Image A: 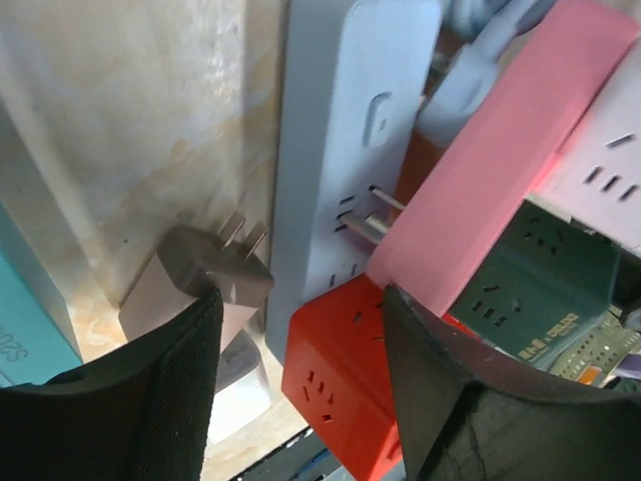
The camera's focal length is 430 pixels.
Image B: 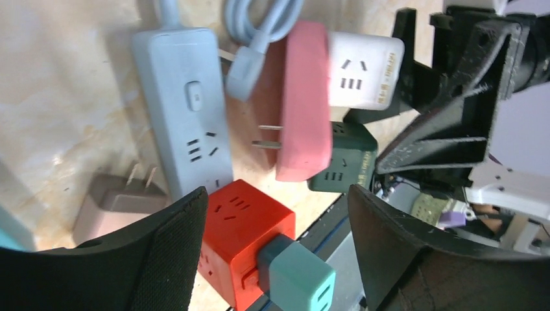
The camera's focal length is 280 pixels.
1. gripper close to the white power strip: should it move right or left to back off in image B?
right
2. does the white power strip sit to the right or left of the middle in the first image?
right
